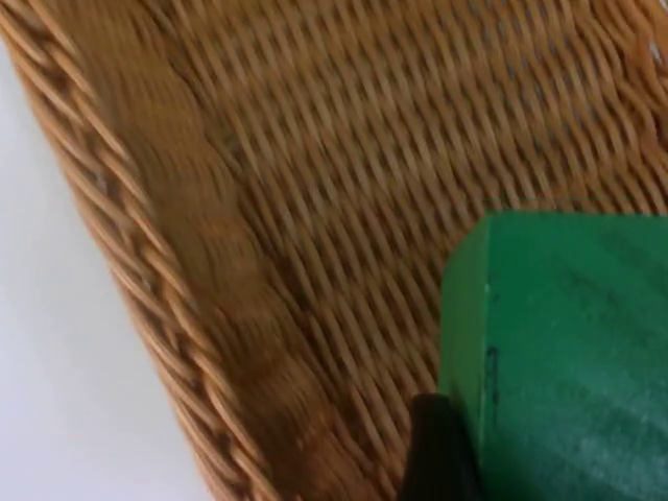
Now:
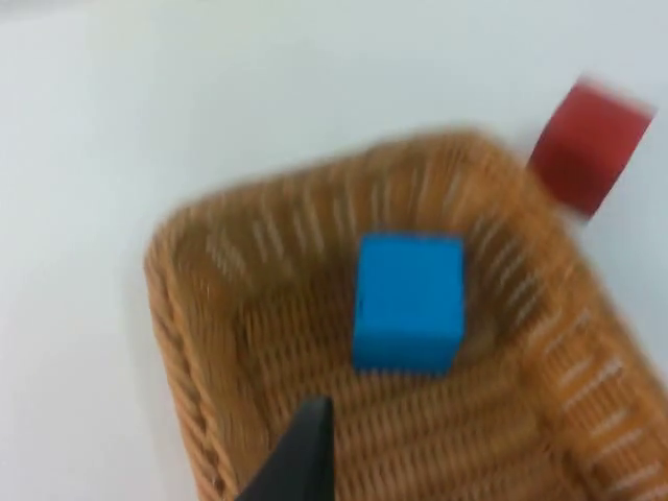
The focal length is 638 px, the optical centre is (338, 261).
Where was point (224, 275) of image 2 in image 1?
out of view
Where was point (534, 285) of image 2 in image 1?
out of view
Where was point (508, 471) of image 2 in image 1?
[545, 181]
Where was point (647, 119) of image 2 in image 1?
out of view
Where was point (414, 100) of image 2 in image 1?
out of view
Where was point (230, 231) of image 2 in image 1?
out of view
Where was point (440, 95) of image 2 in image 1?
out of view
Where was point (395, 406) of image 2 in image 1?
[380, 92]
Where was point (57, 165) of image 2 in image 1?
out of view
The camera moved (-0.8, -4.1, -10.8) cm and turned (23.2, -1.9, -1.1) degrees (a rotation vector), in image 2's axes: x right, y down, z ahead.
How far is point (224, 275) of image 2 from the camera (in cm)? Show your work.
Match in image 1: out of view, so can't triangulate
Depth by eye ≈ 33.4 cm
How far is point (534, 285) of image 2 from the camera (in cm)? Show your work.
Match in image 1: out of view, so can't triangulate
Depth by eye ≈ 32.3 cm
